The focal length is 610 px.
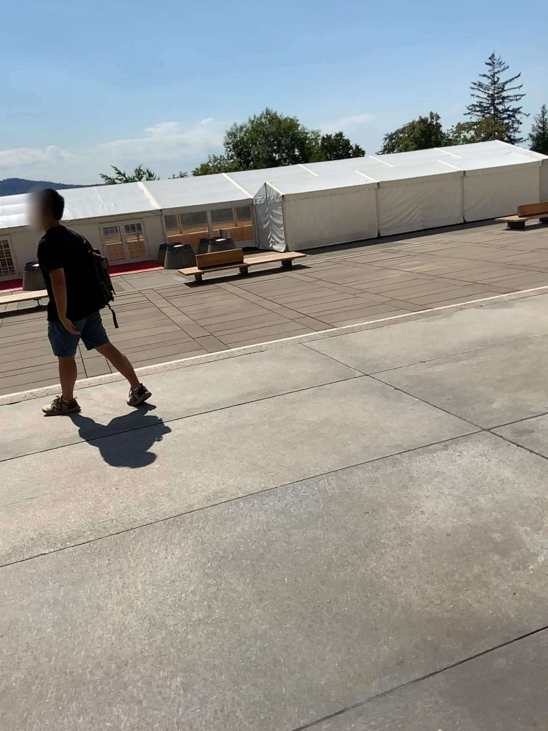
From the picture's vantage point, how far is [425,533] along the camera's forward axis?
2518 millimetres

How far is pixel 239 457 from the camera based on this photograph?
3.54 metres

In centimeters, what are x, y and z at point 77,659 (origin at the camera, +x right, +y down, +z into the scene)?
(-67, 103, 206)

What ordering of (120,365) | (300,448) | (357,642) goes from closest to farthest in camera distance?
(357,642) < (300,448) < (120,365)

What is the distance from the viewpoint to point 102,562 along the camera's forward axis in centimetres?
262

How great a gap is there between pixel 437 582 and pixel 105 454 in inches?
89.8

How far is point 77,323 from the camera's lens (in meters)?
4.49

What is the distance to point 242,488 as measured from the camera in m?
3.14

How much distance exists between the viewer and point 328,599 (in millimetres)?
2184

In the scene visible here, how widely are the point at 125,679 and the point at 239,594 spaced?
503mm

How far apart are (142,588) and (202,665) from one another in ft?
1.76

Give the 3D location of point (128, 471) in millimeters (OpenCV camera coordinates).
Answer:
(-849, 669, 3564)

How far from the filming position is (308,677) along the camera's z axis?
184 cm

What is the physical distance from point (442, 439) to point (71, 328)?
2.74m

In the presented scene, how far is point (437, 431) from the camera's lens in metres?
3.52

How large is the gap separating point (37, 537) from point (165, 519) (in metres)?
0.61

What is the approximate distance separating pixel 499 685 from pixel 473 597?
38 cm

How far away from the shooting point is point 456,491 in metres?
2.83

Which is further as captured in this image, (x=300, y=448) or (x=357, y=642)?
(x=300, y=448)

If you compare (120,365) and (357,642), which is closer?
(357,642)

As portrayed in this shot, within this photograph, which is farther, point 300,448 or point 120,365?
point 120,365

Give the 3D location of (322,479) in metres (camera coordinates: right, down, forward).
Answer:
(0.26, 0.63, 3.12)

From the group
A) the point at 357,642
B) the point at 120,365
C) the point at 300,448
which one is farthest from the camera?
the point at 120,365
